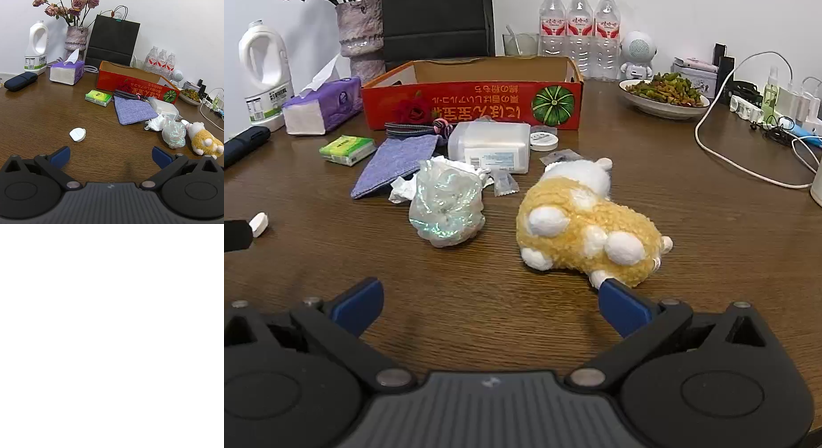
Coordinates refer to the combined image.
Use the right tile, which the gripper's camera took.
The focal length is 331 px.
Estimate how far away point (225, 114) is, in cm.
107.1
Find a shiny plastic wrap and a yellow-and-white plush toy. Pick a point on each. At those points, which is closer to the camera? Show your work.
Shiny plastic wrap: pixel (447, 209), depth ≈ 24.2 cm
Yellow-and-white plush toy: pixel (585, 223), depth ≈ 20.3 cm
Comparison: 20.3 < 24.2
Answer: yellow-and-white plush toy
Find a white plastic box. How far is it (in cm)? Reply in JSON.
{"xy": [491, 147], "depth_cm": 33.5}
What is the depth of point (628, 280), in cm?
19.1
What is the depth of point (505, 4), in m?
0.709
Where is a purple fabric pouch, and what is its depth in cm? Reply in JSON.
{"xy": [397, 165], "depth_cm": 32.3}
